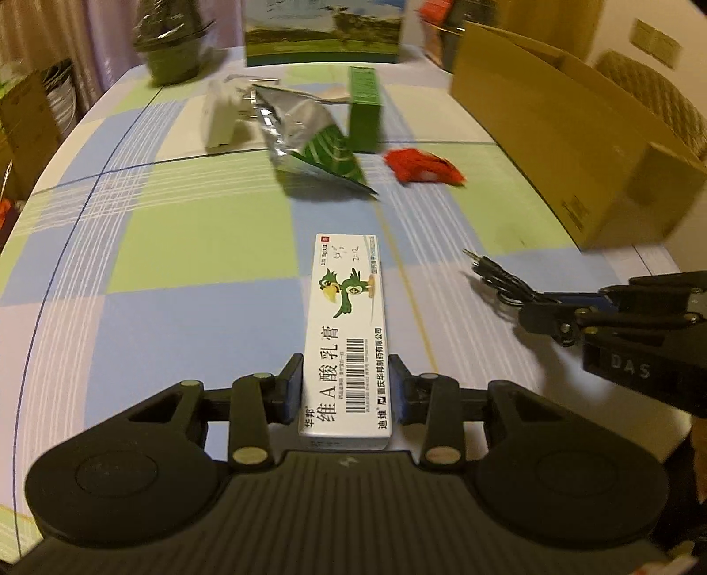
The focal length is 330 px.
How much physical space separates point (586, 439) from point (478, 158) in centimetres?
34.3

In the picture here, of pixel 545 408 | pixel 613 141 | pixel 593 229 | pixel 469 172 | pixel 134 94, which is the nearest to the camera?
pixel 545 408

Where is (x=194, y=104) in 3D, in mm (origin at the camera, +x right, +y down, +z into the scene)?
(-215, -248, 375)

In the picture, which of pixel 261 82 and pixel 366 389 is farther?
pixel 261 82

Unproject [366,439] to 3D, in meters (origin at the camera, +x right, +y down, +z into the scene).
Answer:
(0.008, 0.067, 0.129)

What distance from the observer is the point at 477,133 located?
1.217 feet

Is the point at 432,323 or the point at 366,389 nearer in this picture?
the point at 366,389

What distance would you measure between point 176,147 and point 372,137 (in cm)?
21.5

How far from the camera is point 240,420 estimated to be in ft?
0.241

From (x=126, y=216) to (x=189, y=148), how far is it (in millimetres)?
111

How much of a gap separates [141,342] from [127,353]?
0.042ft

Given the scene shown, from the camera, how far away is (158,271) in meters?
0.213

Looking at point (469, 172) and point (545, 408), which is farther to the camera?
point (469, 172)

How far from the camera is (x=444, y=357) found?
0.190m

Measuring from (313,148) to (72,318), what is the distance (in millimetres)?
232

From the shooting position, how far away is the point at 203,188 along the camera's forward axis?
0.270 m

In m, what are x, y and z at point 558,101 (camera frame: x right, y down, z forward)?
(0.203, -0.174, 0.235)

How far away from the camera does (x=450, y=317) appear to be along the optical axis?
207 mm

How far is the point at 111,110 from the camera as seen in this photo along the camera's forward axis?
0.375 metres

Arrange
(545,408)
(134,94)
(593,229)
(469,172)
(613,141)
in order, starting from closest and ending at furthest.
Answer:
(545,408) < (613,141) < (593,229) < (469,172) < (134,94)

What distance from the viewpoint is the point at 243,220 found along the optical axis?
249mm

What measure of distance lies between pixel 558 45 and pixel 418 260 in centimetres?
95.7

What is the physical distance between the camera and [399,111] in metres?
0.383
